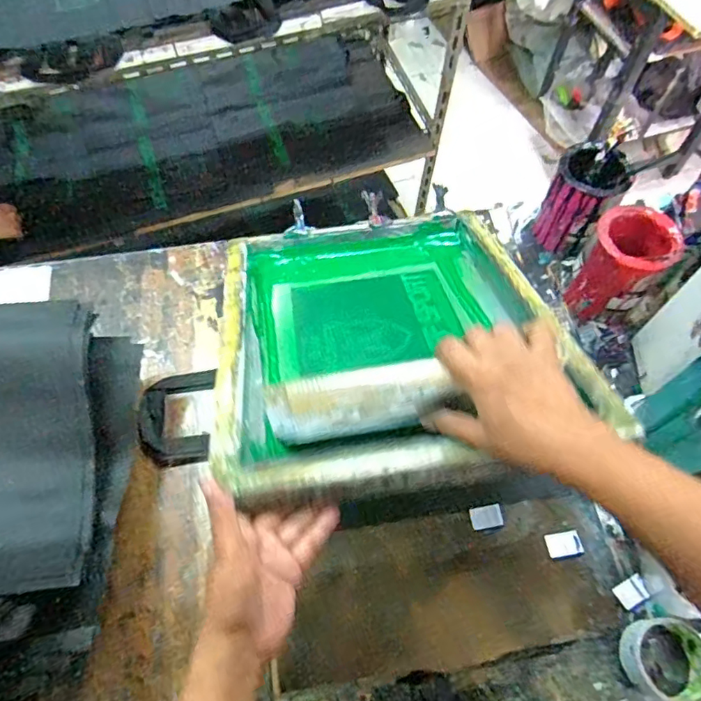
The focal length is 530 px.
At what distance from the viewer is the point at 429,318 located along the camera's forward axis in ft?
2.35

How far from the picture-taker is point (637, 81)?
1671mm

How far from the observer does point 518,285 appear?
0.70m

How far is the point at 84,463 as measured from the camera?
63.1 centimetres

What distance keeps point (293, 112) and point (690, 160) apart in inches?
61.26

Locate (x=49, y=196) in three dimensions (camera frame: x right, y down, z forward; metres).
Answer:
(-0.766, -0.393, 1.342)

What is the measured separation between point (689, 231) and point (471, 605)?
590 millimetres

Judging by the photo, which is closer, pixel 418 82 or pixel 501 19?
pixel 501 19

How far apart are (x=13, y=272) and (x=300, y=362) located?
56.5 cm

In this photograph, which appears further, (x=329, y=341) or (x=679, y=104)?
(x=679, y=104)

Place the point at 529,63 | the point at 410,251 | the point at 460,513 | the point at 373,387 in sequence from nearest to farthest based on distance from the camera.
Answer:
1. the point at 373,387
2. the point at 460,513
3. the point at 410,251
4. the point at 529,63

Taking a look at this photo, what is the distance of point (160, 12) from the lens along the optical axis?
3.942 feet

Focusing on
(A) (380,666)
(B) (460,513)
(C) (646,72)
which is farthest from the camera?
(C) (646,72)

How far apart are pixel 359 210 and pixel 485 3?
192.5 cm

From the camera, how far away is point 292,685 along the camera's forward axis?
1.987 feet

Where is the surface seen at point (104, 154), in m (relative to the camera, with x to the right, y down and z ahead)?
(-0.648, -0.517, 1.390)

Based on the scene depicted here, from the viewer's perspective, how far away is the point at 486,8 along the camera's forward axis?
2251 millimetres

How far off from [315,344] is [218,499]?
0.33 m

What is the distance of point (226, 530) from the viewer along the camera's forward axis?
39.2 centimetres

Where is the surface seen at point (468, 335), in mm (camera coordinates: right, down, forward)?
(105, -13, 470)

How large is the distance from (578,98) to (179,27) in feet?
4.79

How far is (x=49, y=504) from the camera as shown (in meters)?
0.61

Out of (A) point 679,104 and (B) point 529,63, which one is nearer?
(A) point 679,104
